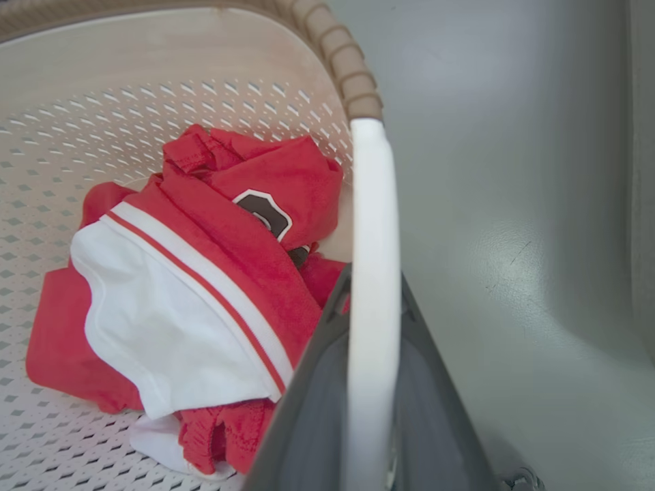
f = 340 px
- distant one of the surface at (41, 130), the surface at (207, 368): surface at (41, 130)
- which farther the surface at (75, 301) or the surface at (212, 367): surface at (75, 301)
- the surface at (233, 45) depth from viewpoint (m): 0.156
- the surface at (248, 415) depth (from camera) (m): 0.175
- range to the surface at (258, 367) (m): 0.173
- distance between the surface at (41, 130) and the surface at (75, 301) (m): 0.115
